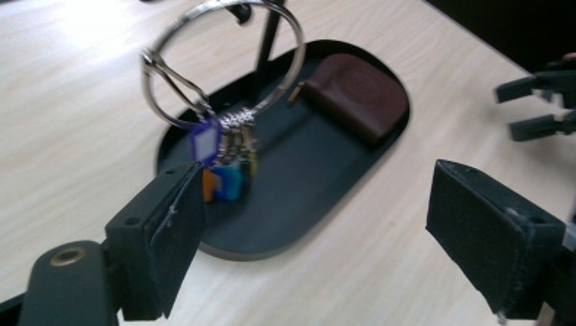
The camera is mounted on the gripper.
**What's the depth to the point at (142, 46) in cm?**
34.4 centimeters

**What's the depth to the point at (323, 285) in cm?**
26.2 centimeters

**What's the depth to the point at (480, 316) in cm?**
27.9 centimeters

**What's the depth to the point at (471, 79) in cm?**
45.6 centimeters

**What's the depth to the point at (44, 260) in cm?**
6.1 centimeters

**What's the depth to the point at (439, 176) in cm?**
9.4 centimeters

